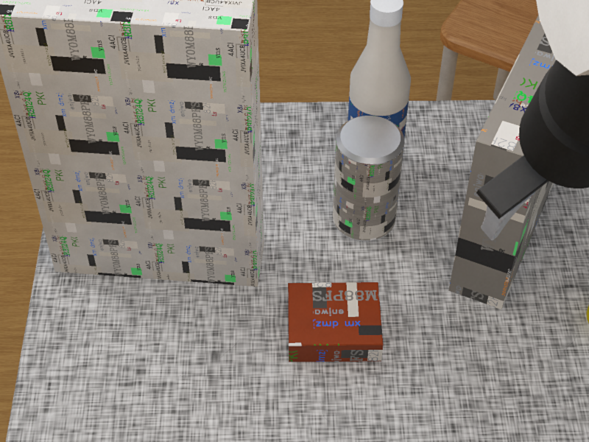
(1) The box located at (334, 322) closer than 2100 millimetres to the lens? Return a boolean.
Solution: true
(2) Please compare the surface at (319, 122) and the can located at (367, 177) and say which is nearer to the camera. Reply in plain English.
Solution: Of the surface at (319, 122) and the can located at (367, 177), the camera is closer to the can located at (367, 177).
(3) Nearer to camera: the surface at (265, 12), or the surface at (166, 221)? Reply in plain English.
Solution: In the comparison between the surface at (265, 12) and the surface at (166, 221), the closer to the camera is the surface at (166, 221).
